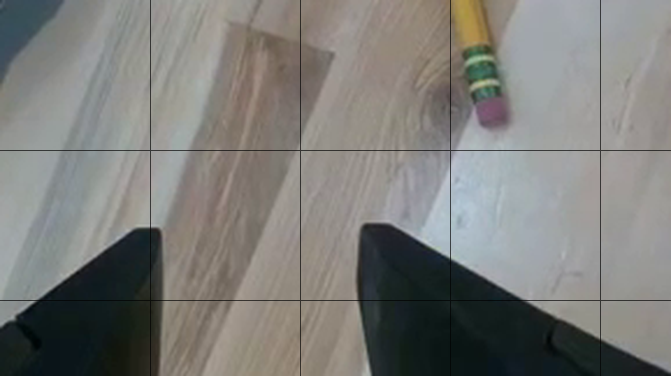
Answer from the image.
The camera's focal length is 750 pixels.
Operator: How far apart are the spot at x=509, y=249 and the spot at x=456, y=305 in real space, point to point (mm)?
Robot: 121 mm
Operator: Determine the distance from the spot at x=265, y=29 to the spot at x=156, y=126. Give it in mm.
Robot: 49 mm
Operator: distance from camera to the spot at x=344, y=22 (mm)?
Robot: 226 mm
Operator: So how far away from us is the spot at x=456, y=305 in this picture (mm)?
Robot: 83 mm
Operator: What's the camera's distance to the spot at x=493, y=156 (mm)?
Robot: 205 mm
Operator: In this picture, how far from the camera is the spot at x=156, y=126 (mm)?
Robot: 247 mm
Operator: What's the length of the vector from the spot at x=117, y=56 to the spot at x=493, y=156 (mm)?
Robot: 134 mm
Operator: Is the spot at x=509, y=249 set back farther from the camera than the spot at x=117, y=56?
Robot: No
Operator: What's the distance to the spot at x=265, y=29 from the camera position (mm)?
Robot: 236 mm
